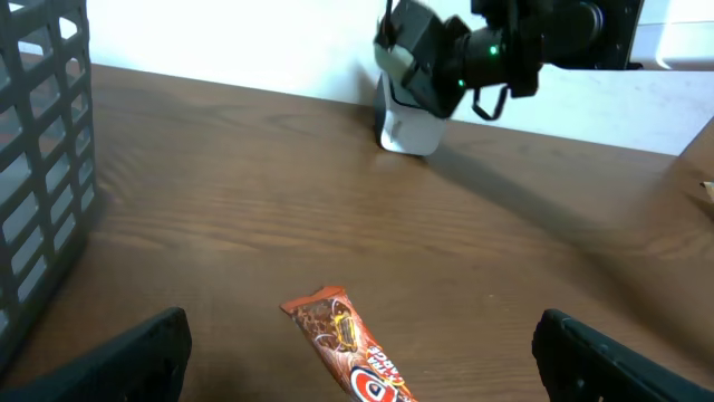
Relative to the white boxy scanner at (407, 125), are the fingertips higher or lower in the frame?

Lower

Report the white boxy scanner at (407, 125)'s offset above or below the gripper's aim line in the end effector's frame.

Down by 5.2 centimetres

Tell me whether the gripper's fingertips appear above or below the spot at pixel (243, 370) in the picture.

Above

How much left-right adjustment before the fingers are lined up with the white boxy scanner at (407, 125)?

Right by 6.6 centimetres

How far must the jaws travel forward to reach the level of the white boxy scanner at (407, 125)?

42.0 centimetres

